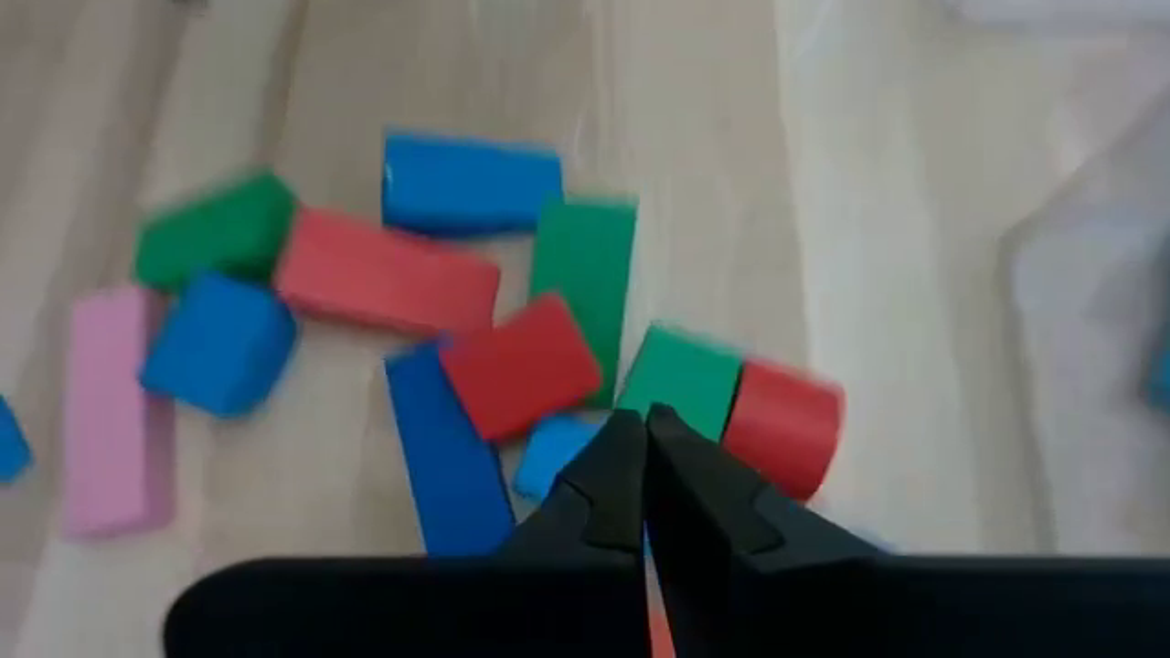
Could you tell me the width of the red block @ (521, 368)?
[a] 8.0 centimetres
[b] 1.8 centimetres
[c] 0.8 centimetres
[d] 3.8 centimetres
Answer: [d] 3.8 centimetres
